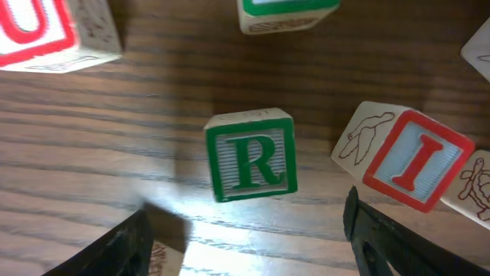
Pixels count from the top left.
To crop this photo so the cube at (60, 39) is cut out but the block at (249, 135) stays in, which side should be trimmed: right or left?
left
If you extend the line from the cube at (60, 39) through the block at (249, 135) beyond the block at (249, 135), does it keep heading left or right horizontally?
right
